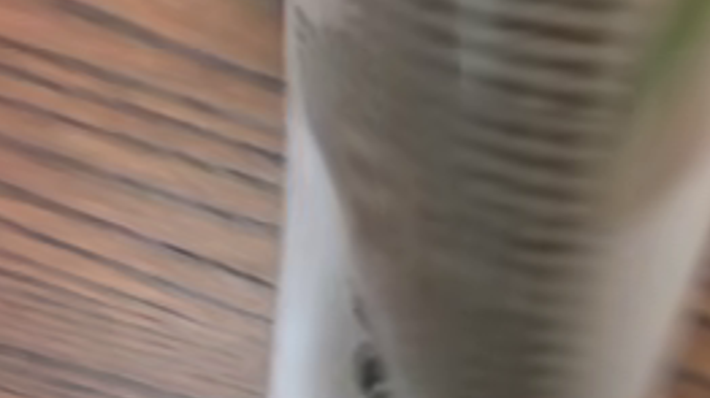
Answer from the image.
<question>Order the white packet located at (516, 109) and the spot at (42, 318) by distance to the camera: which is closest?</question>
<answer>the white packet located at (516, 109)</answer>
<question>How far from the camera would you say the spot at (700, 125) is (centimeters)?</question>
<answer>about 10.6cm</answer>
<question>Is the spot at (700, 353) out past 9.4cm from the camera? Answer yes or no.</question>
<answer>yes</answer>
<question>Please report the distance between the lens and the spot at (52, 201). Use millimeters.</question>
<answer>about 127mm</answer>
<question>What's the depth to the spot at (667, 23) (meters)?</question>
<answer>about 0.101m</answer>
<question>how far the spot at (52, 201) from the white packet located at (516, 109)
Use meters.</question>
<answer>about 0.065m</answer>
